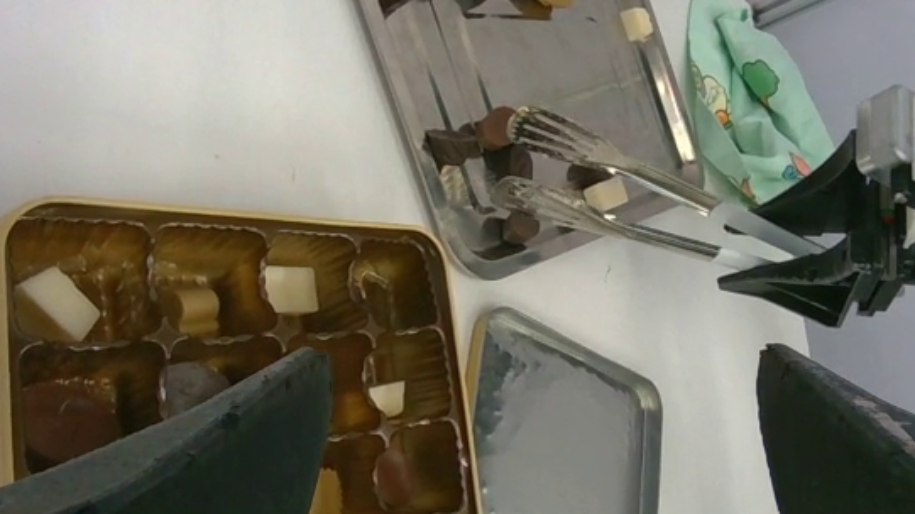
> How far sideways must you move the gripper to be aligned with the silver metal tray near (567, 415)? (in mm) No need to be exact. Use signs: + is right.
+14
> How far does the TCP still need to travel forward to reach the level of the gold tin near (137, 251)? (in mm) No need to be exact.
93
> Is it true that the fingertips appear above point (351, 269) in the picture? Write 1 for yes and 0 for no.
0
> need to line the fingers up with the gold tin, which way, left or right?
left
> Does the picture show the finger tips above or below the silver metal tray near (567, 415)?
above
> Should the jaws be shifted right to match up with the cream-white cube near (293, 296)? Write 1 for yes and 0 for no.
0
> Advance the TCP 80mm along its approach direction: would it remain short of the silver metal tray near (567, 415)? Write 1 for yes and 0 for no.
1
